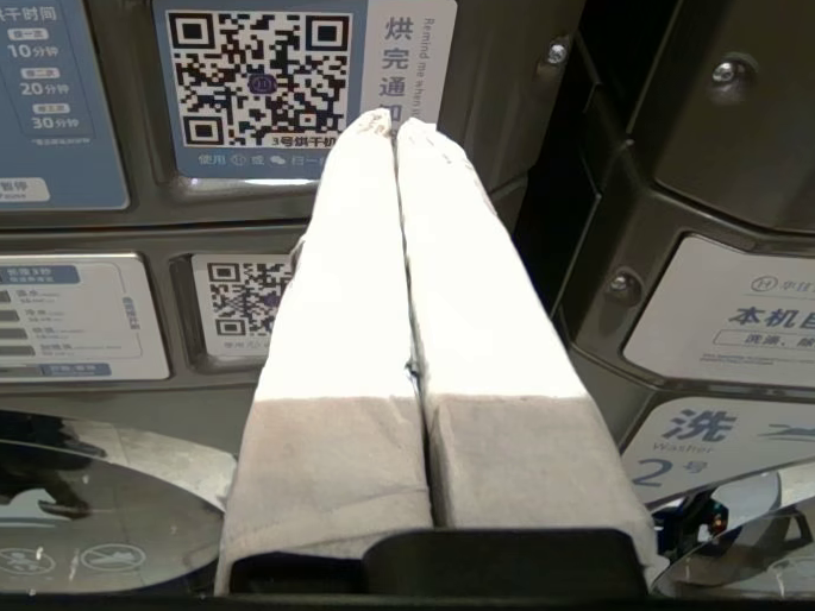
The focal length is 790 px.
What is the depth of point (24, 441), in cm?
49.7
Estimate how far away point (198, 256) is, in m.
0.340
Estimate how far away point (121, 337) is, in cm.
37.8
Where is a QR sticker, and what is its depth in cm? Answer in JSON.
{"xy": [259, 60], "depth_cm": 26.6}
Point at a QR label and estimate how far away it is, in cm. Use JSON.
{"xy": [239, 279], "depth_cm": 35.6}
